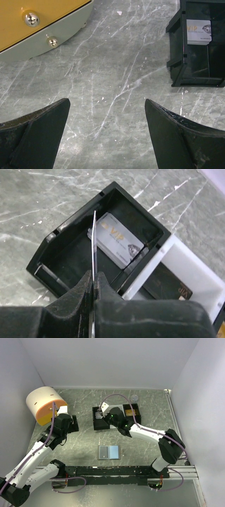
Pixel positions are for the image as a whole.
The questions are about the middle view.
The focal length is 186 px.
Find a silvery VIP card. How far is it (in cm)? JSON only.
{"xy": [115, 239], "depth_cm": 32.2}
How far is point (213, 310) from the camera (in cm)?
25.7
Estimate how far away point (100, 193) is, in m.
0.270
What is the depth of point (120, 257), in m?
0.314
